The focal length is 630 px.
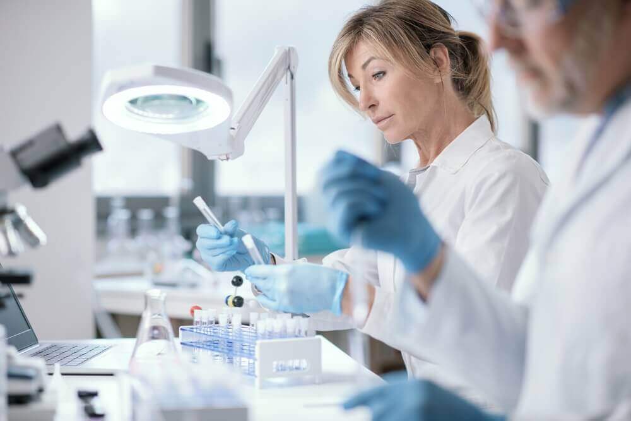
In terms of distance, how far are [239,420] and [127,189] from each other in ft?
9.90

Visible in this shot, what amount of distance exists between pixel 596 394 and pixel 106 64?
3384 millimetres

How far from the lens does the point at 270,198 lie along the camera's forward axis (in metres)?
4.39

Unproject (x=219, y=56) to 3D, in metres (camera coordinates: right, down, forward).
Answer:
(-0.63, -1.01, 4.14)

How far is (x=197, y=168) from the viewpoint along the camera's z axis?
13.2 feet

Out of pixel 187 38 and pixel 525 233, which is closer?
pixel 525 233

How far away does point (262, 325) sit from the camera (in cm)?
136

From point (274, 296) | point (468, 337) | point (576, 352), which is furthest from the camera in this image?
point (274, 296)

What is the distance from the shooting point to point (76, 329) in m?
2.31

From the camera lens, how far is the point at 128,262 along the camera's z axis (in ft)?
11.2

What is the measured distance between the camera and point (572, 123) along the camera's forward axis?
16.8ft

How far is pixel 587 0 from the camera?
32.5 inches

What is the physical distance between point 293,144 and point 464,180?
457 mm

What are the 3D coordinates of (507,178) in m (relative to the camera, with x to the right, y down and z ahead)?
(0.46, -0.08, 1.52)

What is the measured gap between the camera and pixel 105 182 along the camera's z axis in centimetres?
366

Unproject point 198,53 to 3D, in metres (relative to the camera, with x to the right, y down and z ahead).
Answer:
(-0.75, -1.00, 4.02)

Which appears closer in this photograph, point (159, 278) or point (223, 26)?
point (159, 278)

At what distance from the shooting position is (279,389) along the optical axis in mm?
1284

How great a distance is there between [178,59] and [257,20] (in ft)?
2.16

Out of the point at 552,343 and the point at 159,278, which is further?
the point at 159,278

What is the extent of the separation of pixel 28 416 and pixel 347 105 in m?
1.38

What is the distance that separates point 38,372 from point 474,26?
451 centimetres

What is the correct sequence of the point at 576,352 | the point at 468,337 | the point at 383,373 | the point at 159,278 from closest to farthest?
1. the point at 576,352
2. the point at 468,337
3. the point at 159,278
4. the point at 383,373
